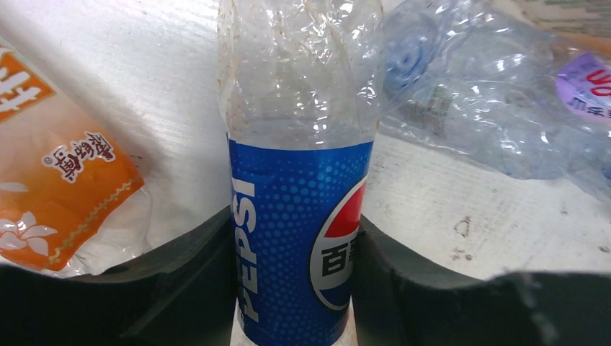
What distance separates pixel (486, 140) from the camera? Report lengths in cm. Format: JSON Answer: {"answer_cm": 17.2}
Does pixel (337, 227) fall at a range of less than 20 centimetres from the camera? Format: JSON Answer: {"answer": true}
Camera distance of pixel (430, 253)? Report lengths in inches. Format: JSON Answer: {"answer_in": 7.6}
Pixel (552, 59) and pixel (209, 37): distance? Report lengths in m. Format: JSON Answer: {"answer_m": 0.173}
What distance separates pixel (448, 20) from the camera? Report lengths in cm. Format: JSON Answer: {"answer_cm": 14.5}
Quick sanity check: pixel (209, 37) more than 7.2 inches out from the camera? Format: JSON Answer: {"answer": false}
